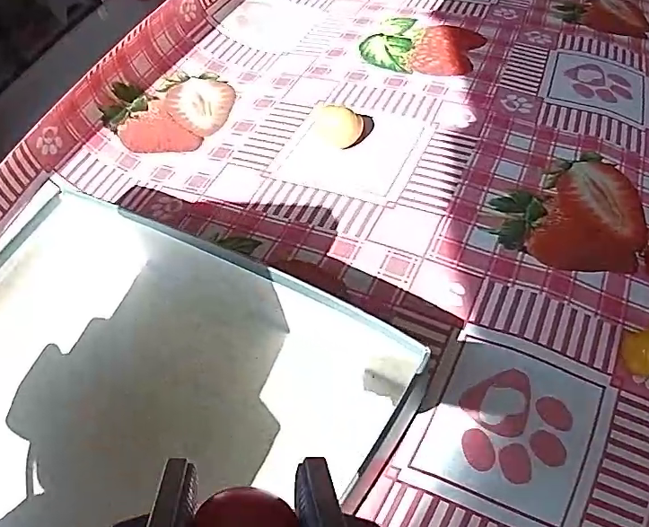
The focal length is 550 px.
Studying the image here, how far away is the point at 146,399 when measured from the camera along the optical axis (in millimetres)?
217

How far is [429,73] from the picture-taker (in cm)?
34.0

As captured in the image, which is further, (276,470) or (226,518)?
(276,470)

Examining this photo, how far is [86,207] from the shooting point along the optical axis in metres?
0.259

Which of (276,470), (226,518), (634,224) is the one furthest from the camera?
(634,224)

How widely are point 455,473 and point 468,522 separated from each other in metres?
0.019

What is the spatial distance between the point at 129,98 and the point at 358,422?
257mm

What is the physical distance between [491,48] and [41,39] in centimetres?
185.2

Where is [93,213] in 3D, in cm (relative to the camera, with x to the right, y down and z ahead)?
(-11.3, -2.7, 25.8)

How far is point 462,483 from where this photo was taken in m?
0.183

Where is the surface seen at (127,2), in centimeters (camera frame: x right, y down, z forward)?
(-73.0, -106.3, 192.5)

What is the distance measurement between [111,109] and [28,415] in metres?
0.200

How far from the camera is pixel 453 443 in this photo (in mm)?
193

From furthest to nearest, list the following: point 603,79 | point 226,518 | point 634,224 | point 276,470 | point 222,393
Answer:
1. point 603,79
2. point 634,224
3. point 222,393
4. point 276,470
5. point 226,518

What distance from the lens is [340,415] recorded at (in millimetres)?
203

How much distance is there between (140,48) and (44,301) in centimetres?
18.2

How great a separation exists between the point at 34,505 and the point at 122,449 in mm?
47

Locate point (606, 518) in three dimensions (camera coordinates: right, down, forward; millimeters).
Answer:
(106, 86, 166)

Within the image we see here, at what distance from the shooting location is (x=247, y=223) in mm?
279

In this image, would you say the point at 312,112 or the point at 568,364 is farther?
the point at 312,112

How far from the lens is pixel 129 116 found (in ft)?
1.095

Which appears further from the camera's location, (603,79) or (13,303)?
(603,79)

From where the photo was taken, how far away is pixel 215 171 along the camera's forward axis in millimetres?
309
